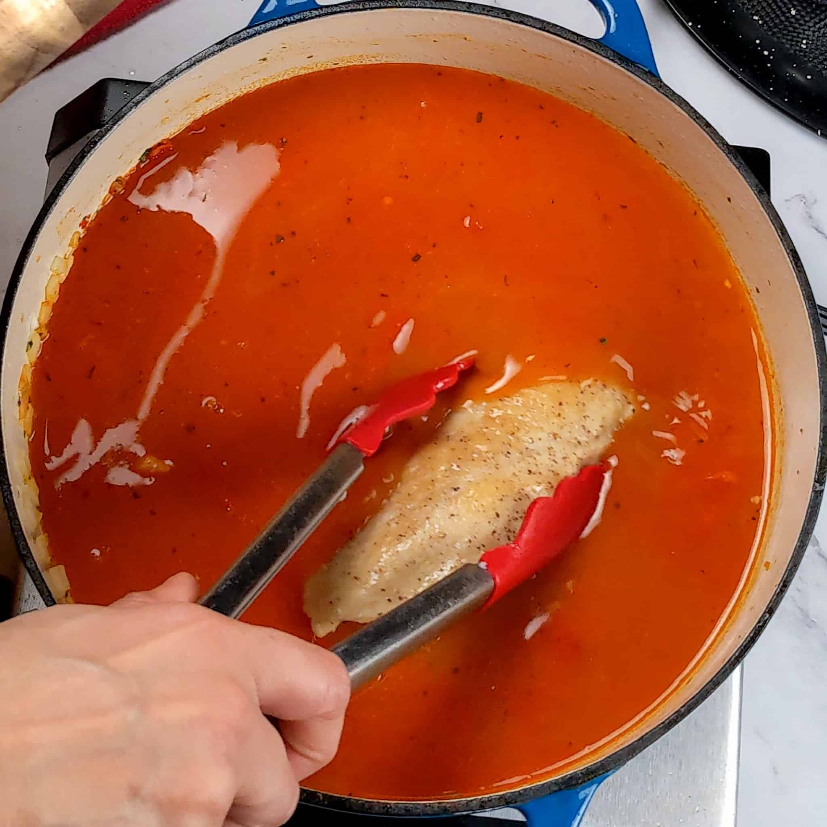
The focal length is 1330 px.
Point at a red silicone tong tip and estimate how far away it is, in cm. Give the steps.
Position in the image: (546, 530)
Endpoints: (483, 608), (607, 466)
Apparent size = sqrt((607 - 483)^2 + (608 - 466)^2) = 189 px
Physical size: about 6.7 cm
Distance = focal length * physical size / apparent size = 1330 * 6.7 / 189 = 47.1 cm
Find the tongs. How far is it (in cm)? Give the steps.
Position in the image: (448, 591)
Endpoints: (200, 601), (600, 498)
Apparent size = sqrt((600 - 200)^2 + (601 - 498)^2) = 413 px
Physical size: about 13.7 cm
Distance = focal length * physical size / apparent size = 1330 * 13.7 / 413 = 44.1 cm
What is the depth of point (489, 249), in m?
0.50
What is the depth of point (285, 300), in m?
0.50
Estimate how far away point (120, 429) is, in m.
0.49
